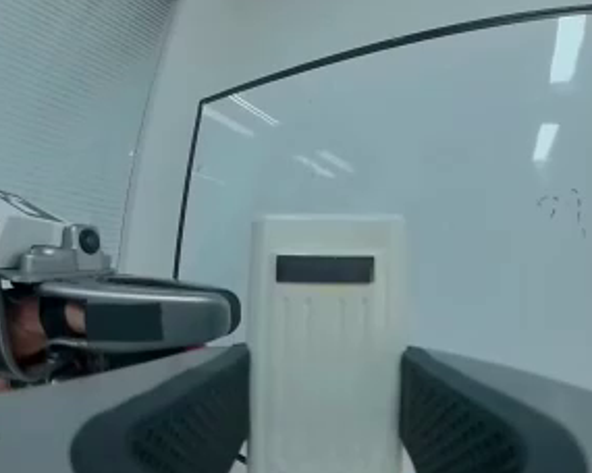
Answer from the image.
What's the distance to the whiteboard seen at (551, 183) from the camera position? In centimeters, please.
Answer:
37.1 centimeters
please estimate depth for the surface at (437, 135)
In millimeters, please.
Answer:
479 millimeters
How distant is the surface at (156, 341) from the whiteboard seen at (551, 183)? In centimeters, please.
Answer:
51.0 centimeters
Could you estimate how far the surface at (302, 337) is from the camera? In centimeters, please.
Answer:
11.3 centimeters
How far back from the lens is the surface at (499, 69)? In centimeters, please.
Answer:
41.7 centimeters
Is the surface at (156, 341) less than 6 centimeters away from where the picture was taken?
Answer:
no
